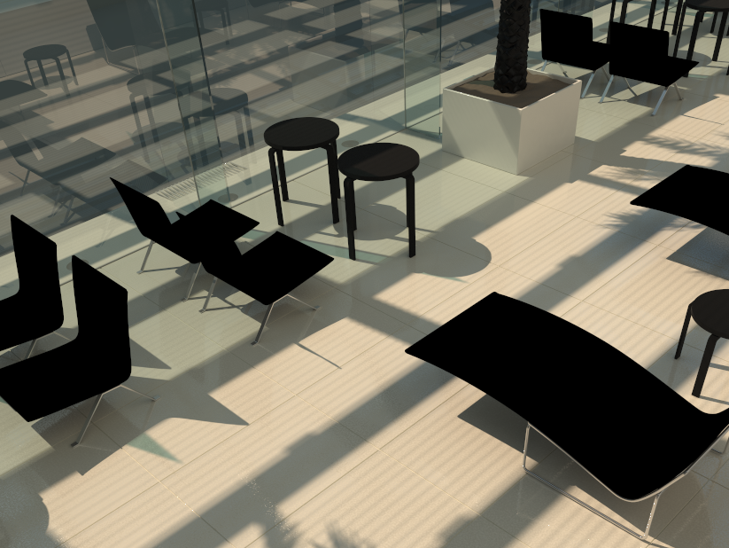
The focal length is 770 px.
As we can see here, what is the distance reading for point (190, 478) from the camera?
469 centimetres

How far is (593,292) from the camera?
6248 millimetres

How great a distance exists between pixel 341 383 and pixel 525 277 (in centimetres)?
196

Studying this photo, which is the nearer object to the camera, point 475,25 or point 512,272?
point 512,272

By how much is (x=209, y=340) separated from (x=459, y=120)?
12.7 feet

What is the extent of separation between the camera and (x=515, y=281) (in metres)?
6.44

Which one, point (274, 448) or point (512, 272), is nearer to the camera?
point (274, 448)

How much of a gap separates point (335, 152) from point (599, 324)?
3.12 meters

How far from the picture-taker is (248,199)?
8.01 meters

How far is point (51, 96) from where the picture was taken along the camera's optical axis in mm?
6320

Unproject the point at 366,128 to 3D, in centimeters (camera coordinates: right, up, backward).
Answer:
(2, 153, -888)

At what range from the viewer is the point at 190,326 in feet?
20.2

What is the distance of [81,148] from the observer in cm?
661

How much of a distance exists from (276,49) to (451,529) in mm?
5089

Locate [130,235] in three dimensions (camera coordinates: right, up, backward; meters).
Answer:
(-2.10, 0.33, -7.16)

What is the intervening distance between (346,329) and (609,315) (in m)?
2.01

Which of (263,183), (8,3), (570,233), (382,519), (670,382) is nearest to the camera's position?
(382,519)

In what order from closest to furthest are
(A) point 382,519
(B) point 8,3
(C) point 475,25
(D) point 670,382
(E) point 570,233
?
(A) point 382,519 → (D) point 670,382 → (B) point 8,3 → (E) point 570,233 → (C) point 475,25

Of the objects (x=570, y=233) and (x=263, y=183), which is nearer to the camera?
(x=570, y=233)

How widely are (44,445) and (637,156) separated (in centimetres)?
638

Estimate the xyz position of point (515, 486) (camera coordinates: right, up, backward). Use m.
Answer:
(0.91, -1.25, -4.48)

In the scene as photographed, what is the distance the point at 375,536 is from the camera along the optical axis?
421 centimetres

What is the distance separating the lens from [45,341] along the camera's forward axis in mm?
6081
